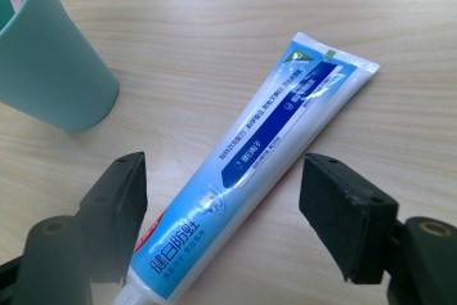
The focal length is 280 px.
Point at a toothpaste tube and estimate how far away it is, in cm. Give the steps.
Position in the image: (318, 75)
Edges: (210, 156), (261, 199)
Apparent size = sqrt((261 - 210)**2 + (199 - 156)**2) = 67 px
True size ~ 3.8 cm
Depth = focal length * true size / apparent size = 280 * 3.8 / 67 = 15.9 cm
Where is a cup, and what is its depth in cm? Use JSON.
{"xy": [19, 54], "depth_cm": 15.9}
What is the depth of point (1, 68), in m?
0.160
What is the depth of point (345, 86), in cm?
16.9
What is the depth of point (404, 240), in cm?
6.3
